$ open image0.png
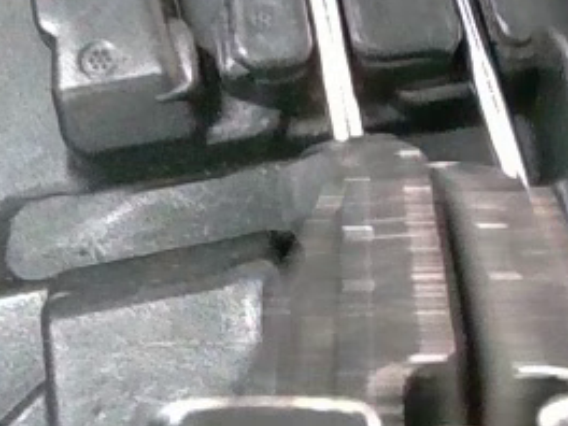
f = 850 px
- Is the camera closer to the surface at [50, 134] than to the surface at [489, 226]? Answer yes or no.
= No.
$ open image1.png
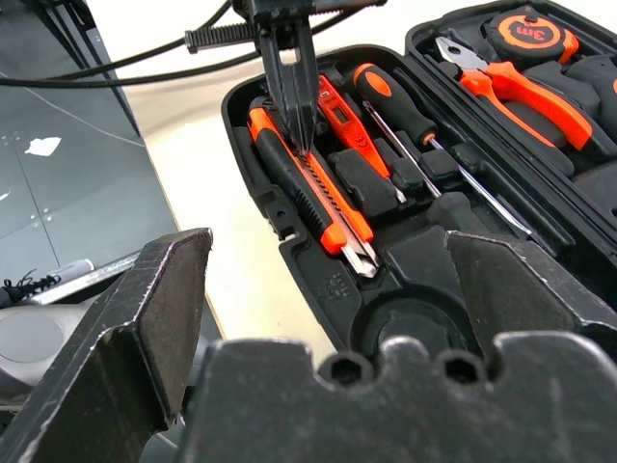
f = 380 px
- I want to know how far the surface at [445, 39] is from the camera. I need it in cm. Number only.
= 29.5
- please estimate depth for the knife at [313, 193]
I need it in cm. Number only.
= 21.2
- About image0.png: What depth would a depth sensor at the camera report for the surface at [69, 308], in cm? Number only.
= 12.5
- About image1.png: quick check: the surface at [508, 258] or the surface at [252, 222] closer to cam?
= surface at [508, 258]
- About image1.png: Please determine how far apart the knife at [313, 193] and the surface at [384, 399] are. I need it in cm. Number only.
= 17.0
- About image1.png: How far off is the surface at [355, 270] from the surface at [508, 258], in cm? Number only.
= 12.1
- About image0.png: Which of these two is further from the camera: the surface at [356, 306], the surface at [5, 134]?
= surface at [5, 134]
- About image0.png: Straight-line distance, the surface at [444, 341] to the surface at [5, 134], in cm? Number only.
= 10.4
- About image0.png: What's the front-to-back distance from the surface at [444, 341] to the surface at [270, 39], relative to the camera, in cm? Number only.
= 6.5
